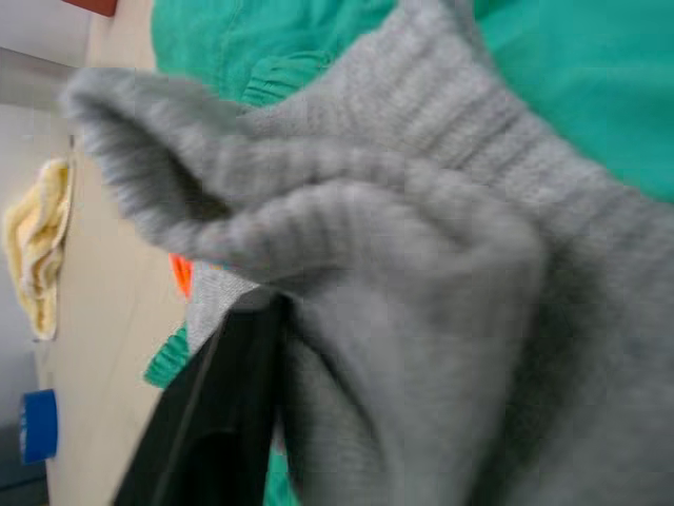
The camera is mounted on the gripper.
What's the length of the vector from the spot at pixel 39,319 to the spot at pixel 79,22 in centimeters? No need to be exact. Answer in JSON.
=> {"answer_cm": 53}
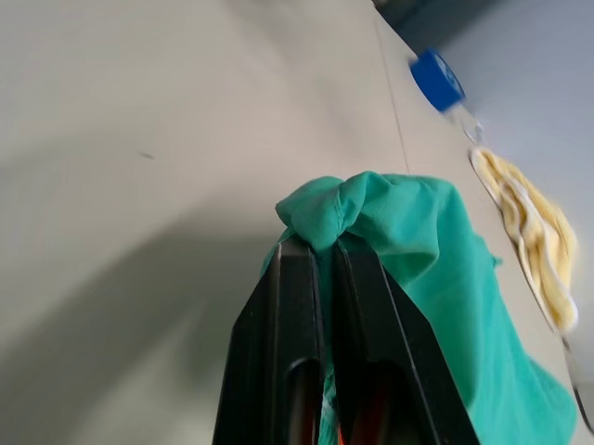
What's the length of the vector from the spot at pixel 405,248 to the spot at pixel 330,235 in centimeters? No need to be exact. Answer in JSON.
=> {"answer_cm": 3}
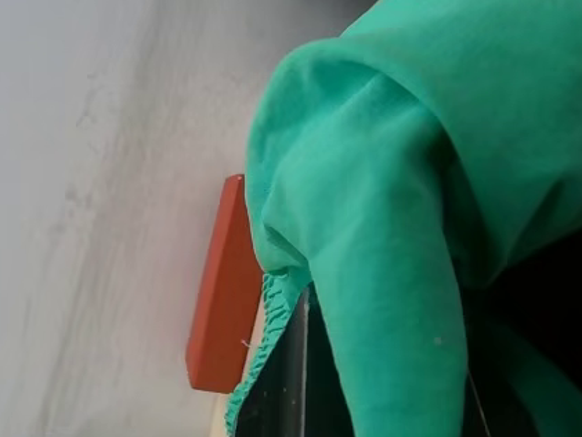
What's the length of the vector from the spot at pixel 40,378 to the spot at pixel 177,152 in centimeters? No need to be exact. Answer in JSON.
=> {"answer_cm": 34}
